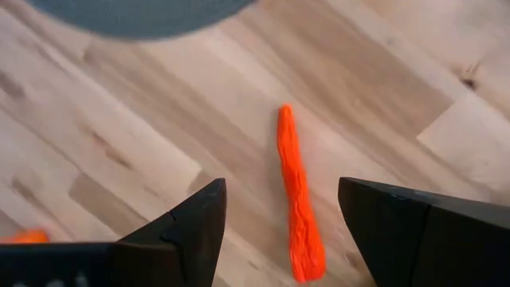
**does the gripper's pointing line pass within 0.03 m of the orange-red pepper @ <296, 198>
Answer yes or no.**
No

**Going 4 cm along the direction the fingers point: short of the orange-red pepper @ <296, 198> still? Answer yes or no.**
Yes

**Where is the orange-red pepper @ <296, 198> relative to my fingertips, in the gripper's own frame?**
Right: 0.018 m, then down: 0.053 m, then forward: 0.075 m

